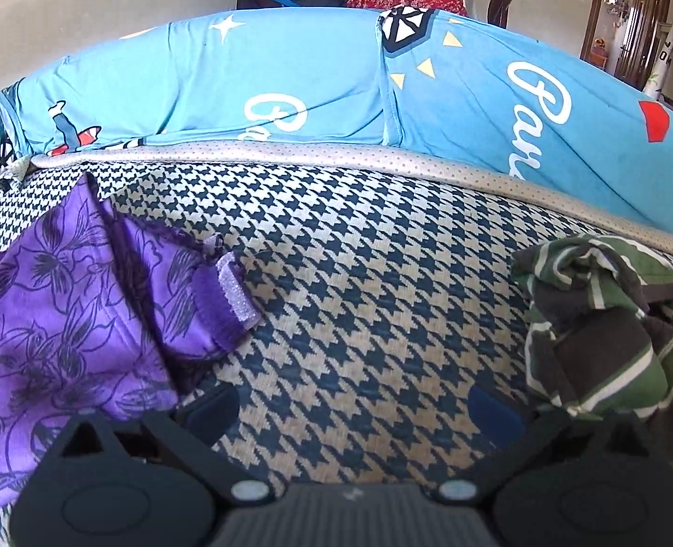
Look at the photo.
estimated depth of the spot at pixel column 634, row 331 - 0.14m
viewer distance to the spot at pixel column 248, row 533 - 0.04m
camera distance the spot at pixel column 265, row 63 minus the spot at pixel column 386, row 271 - 0.09m
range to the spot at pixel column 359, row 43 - 0.32m
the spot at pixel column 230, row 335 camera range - 0.21m
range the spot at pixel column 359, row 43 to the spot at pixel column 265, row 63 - 0.11m
